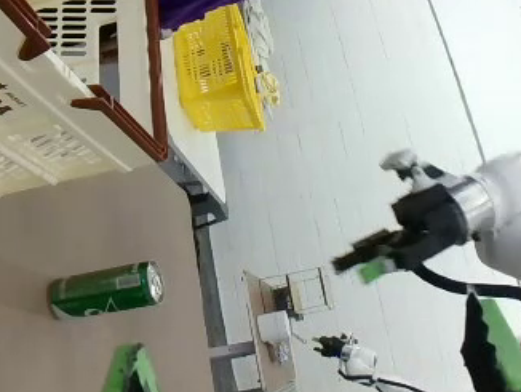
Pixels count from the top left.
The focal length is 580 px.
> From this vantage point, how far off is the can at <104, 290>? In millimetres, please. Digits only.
628
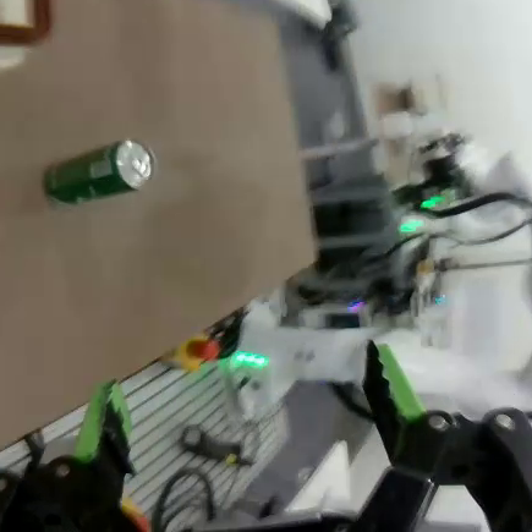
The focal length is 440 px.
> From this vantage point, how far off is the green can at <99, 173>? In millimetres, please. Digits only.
413
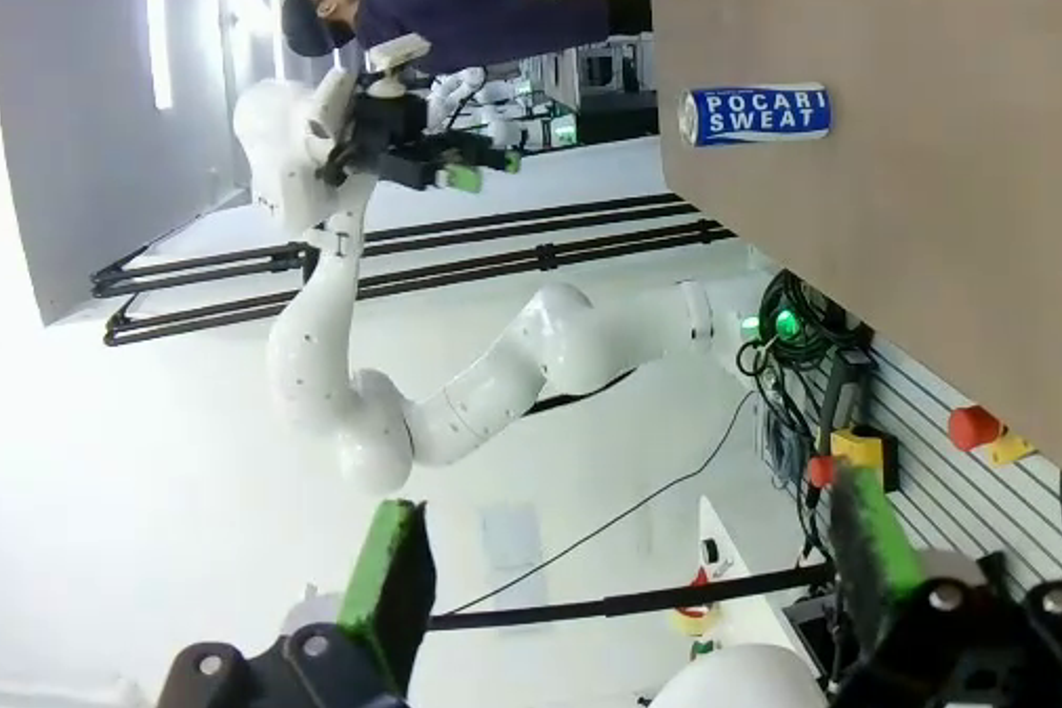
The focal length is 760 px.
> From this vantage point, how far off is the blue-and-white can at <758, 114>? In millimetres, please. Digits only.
647
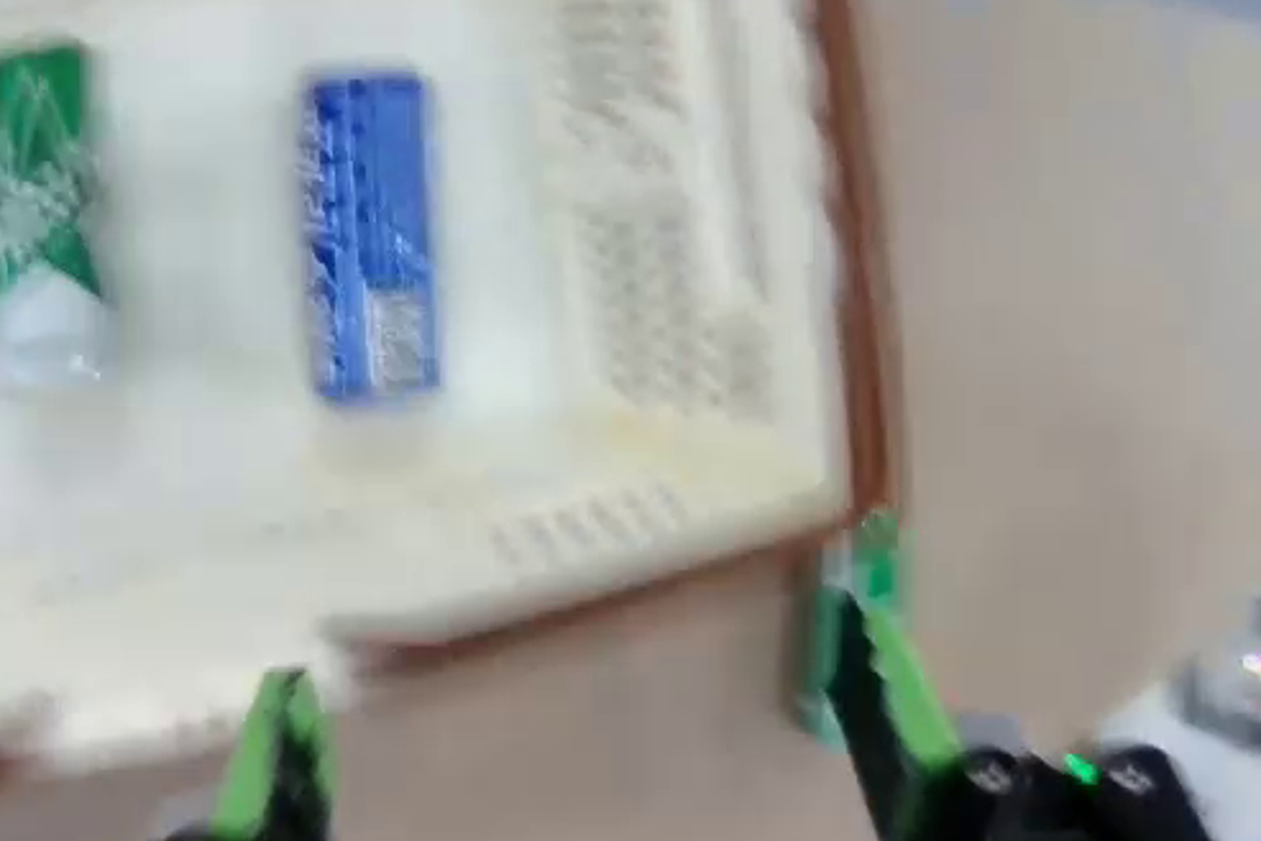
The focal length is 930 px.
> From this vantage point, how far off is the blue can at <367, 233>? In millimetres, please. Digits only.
362
